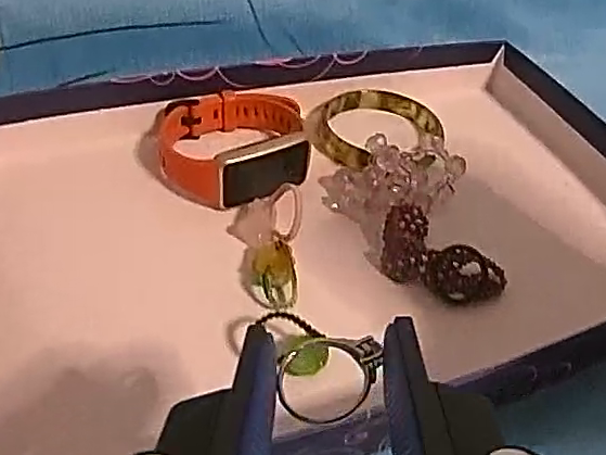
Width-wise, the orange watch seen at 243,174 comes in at 6.1 centimeters.
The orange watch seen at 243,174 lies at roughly 26.3 centimeters from the camera.
